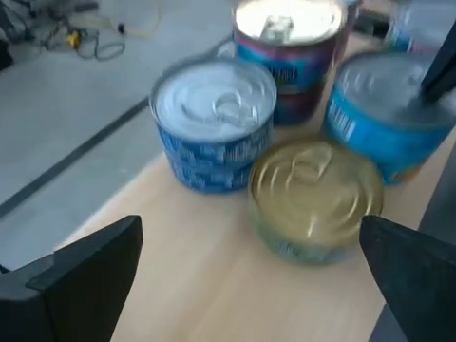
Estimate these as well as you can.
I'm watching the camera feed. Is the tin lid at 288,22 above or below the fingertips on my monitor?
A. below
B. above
B
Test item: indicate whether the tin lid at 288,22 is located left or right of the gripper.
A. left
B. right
B
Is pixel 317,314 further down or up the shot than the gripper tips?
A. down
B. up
A
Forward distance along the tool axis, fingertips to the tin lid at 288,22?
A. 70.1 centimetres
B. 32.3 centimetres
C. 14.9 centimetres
C
